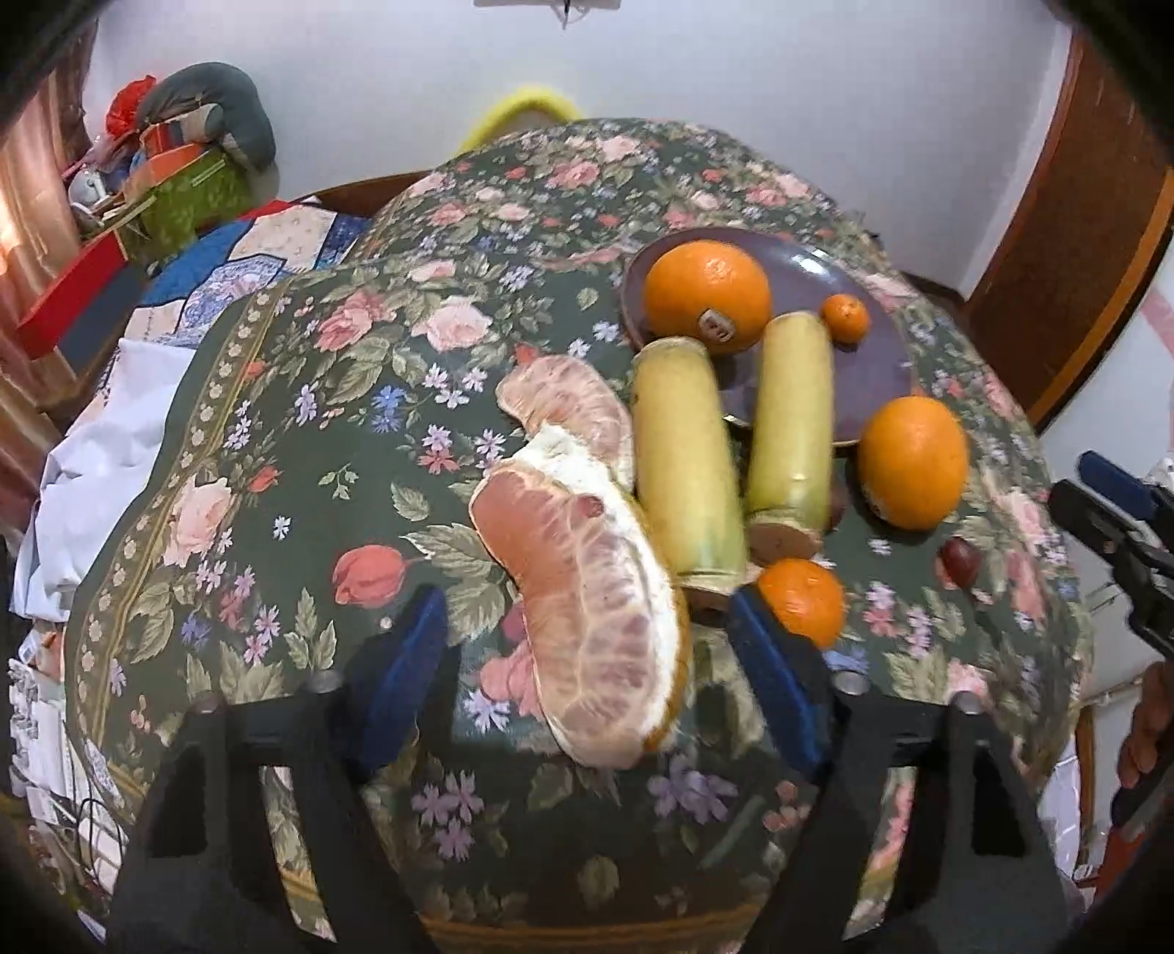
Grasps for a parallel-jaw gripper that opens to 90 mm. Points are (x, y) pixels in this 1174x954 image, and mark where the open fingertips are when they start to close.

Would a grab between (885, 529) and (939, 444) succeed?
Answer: Yes

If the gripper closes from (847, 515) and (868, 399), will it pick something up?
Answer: No

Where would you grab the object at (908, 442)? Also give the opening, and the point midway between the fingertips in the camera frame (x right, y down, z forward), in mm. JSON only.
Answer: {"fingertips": [[847, 415], [962, 531]], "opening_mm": 82, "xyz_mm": [151, 0, 175]}

